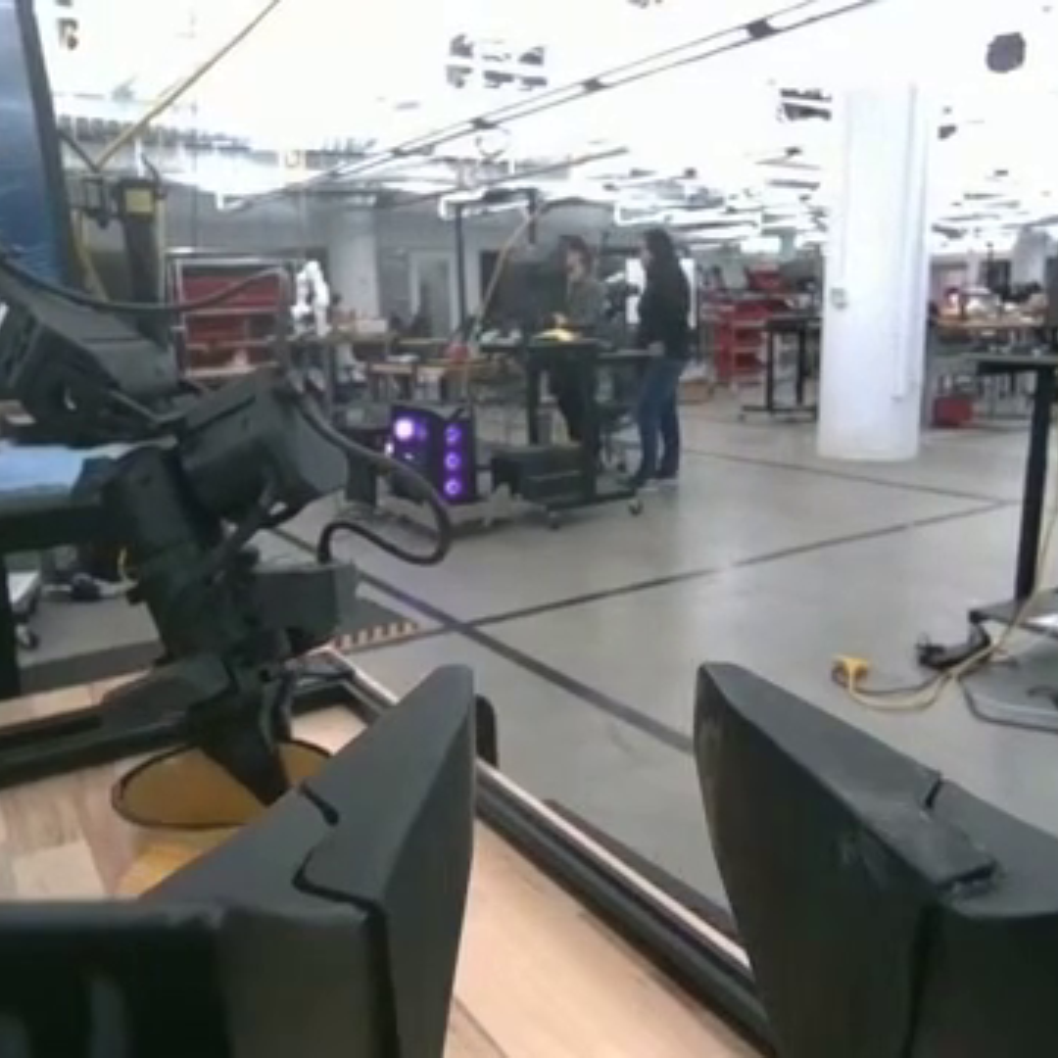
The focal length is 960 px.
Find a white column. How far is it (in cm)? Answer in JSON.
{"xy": [865, 395], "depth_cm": 601.4}
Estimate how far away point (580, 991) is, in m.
0.474
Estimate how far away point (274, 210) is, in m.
5.904
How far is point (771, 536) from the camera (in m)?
4.938
